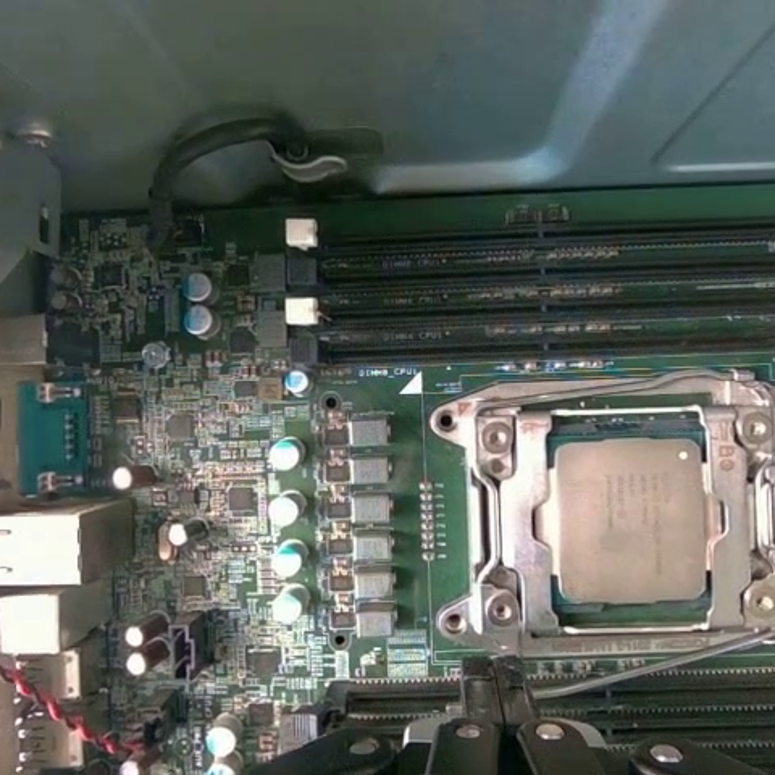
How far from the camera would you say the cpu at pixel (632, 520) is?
around 16.8 centimeters

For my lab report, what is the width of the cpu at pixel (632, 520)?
around 4.4 centimeters

